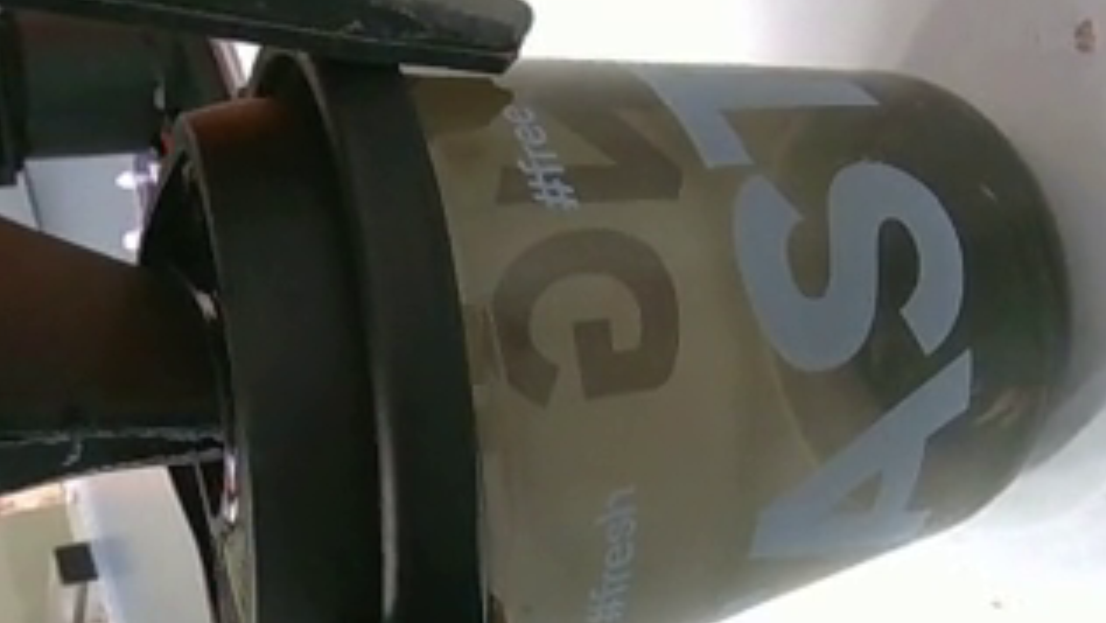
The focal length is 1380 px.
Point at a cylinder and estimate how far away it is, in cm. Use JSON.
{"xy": [764, 295], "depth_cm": 15.6}
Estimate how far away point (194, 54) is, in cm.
52.0
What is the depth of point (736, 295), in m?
0.15
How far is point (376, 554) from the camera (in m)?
0.14
